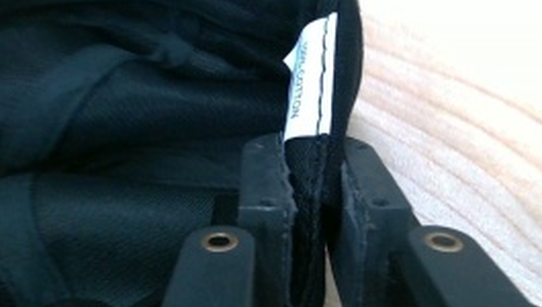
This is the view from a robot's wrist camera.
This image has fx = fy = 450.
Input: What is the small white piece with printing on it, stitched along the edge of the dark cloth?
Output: It is a sewn-in label.
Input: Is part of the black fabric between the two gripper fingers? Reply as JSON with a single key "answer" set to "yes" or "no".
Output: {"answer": "yes"}
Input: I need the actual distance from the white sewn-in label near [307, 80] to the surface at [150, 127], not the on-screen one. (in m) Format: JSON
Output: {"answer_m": 0.08}
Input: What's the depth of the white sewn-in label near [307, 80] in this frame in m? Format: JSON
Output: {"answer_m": 0.10}
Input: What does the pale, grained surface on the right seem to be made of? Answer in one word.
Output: Wood
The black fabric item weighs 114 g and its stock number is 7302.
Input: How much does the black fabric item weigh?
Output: The black fabric item weighs 114 g.
